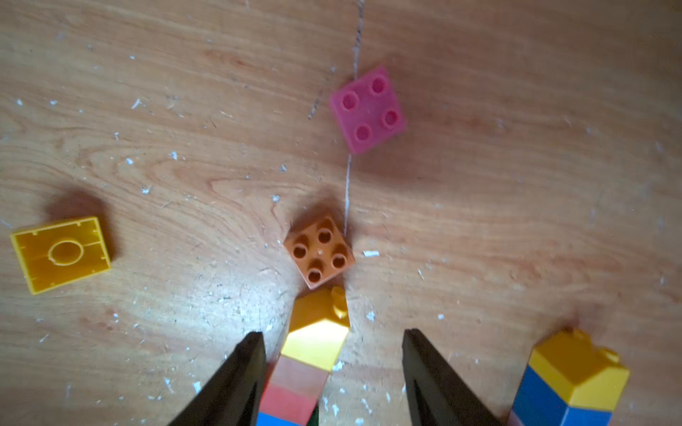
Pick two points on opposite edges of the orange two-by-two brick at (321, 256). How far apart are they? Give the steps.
Real size ≈ 3.4 cm
Edges: (304, 225), (334, 277)
Apparent size = sqrt((334 - 304)^2 + (277 - 225)^2) = 60 px
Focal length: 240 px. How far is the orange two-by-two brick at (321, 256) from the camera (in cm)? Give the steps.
Distance from the camera = focal length * real size / apparent size = 240 * 3.4 / 60 = 13.6 cm
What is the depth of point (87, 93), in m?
0.137
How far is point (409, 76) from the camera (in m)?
0.142
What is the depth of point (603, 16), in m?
0.140
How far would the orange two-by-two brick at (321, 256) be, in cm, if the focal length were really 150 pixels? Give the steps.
Distance from the camera = focal length * real size / apparent size = 150 * 3.4 / 60 = 8.5 cm
